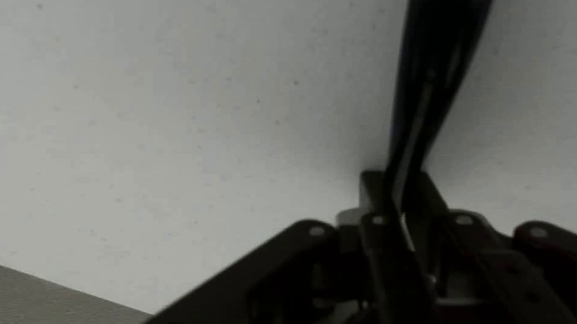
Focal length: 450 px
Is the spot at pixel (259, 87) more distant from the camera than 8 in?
no

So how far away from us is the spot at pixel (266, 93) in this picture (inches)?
5.7 in

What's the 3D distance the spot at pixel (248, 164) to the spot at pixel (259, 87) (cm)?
4.0 cm

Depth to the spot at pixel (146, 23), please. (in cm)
12.7 cm

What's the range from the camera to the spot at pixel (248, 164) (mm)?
174 mm

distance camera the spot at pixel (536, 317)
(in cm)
7.9 cm

